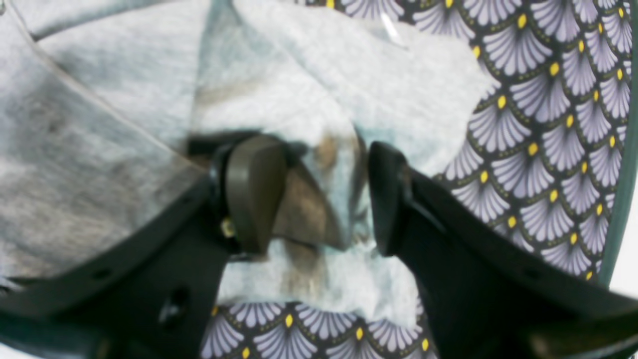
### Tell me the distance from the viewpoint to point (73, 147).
9.6 centimetres

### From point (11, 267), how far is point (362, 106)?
15.2 centimetres

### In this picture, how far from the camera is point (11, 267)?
10.6 centimetres

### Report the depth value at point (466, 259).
6.2 centimetres

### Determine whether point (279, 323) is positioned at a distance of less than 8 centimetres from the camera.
no

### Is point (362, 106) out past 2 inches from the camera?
yes

